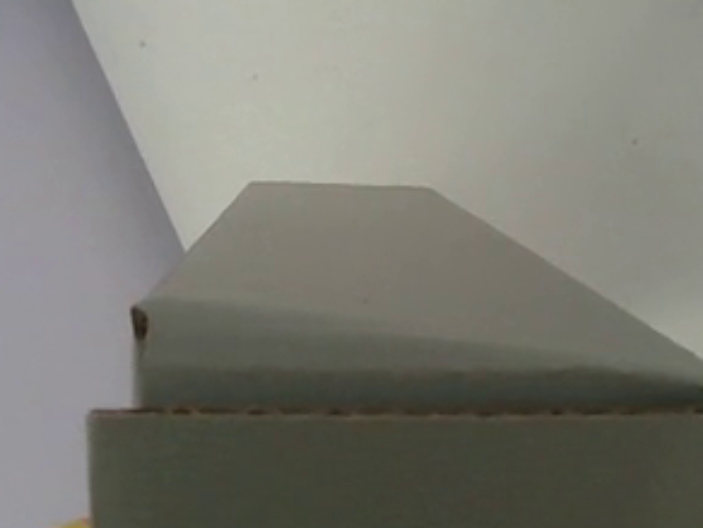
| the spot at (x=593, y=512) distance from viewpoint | 6 centimeters |
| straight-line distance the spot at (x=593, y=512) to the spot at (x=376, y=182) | 37 centimeters |
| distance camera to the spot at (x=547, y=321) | 7 centimeters |
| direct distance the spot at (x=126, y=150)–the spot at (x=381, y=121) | 49 centimeters |
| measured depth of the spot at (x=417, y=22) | 34 centimeters |
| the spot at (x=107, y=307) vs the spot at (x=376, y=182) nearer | The spot at (x=376, y=182) |
